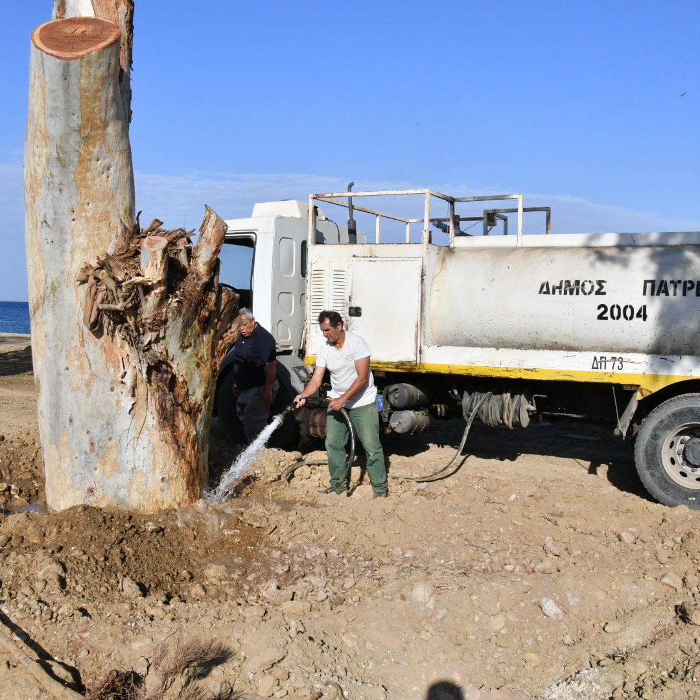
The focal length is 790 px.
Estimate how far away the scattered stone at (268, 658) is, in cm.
419.5
